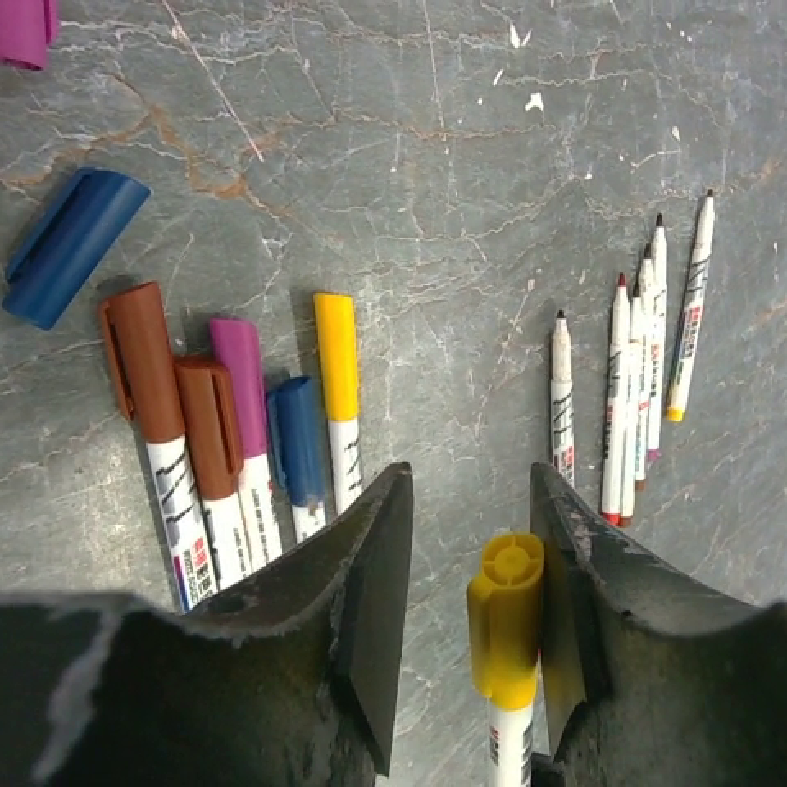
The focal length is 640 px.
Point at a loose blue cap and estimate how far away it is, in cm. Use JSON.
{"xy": [74, 246], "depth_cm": 14.6}
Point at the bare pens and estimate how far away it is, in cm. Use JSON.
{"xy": [620, 394], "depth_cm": 32.7}
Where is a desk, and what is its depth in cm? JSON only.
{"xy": [436, 164], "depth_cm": 22.7}
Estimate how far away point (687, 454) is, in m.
0.415
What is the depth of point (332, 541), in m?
0.096
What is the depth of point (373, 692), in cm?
8.3
